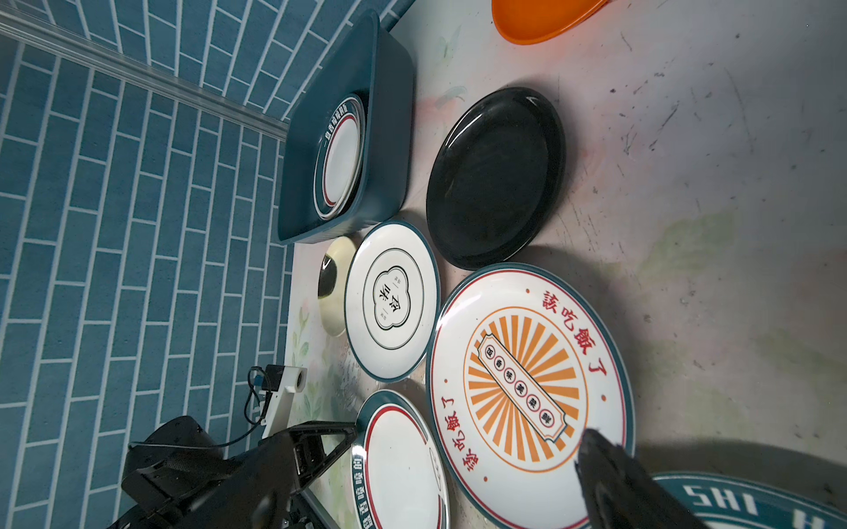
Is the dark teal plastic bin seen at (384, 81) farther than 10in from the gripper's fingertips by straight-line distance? Yes
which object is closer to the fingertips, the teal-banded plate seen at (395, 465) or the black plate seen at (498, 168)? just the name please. The black plate
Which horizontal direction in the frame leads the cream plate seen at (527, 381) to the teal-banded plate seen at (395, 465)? Left
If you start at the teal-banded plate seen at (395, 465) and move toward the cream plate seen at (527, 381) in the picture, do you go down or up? Up
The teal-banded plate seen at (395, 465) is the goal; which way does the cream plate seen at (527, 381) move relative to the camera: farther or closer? Farther
